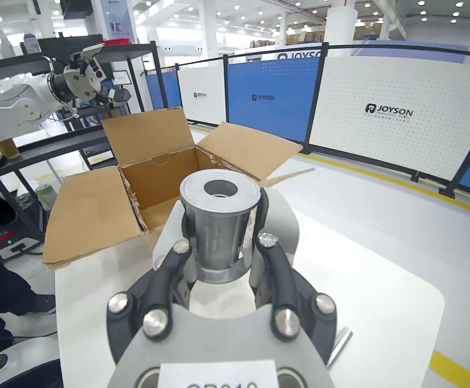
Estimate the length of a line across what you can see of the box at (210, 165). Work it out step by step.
True size ≈ 48.2 cm
Opposite edges: (57, 198), (300, 147)
Size in the image = √((300 − 57)² + (198 − 147)²) = 248 px
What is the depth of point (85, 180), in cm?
37.2
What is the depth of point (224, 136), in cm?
50.0
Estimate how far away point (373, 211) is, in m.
1.331
